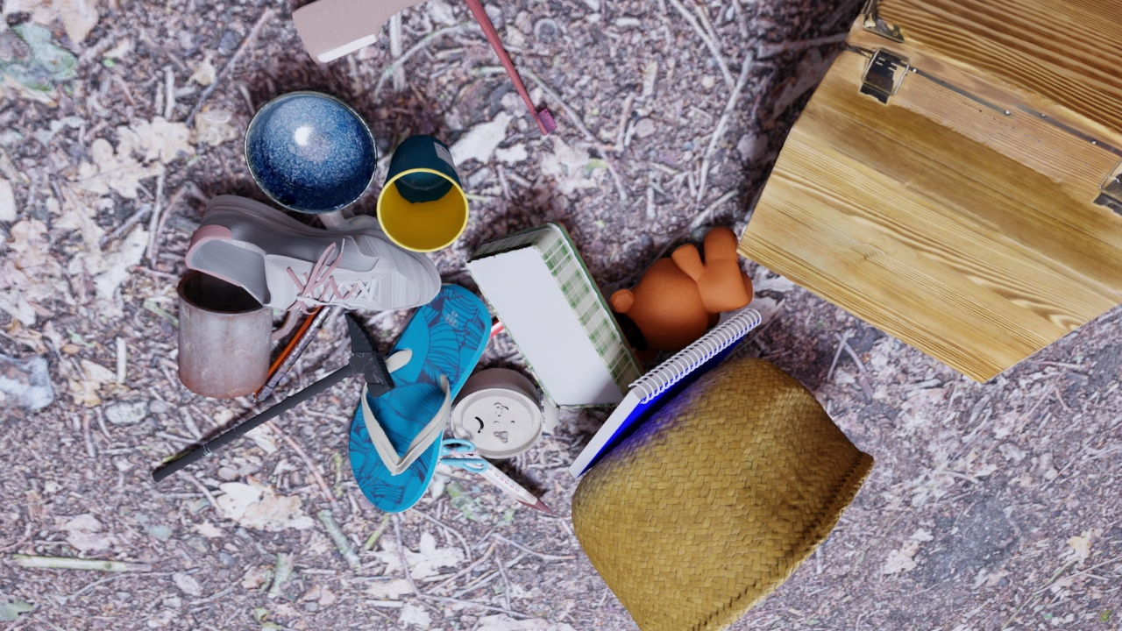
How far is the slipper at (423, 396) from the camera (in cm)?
87.8
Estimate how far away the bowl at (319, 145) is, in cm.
73.7
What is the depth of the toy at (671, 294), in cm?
86.6
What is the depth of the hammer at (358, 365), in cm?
89.2
